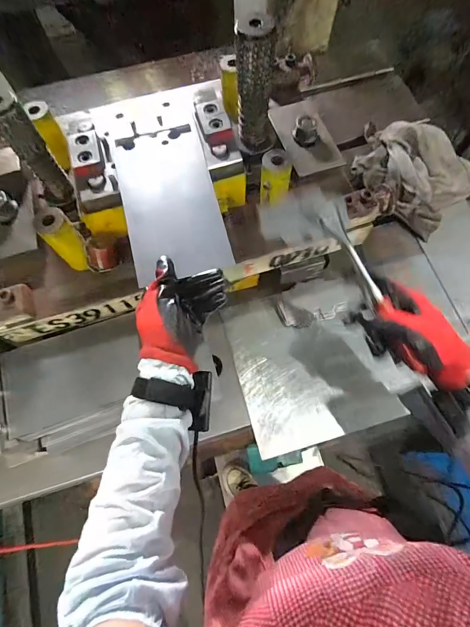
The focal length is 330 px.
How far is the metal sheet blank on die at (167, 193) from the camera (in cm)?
43.8
